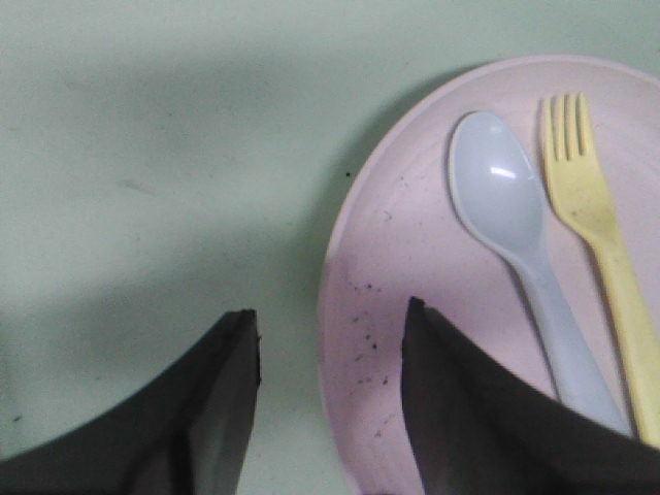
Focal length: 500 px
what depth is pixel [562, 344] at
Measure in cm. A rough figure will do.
19 centimetres
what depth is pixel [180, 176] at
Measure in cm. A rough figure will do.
17 centimetres
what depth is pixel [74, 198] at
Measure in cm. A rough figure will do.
16 centimetres
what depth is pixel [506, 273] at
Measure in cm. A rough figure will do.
19 centimetres
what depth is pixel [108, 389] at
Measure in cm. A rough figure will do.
16 centimetres
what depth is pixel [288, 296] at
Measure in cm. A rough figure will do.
17 centimetres
